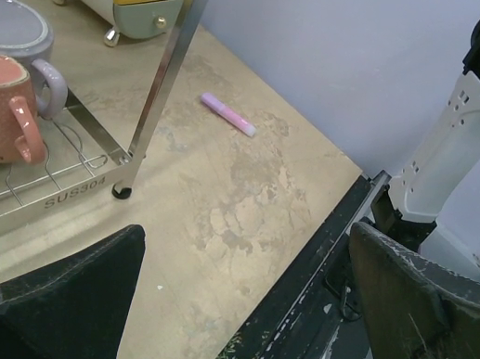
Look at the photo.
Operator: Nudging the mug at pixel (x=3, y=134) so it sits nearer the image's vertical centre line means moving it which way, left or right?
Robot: right
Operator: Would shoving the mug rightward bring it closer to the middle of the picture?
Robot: yes
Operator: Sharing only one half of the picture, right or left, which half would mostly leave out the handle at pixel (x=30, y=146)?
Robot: right
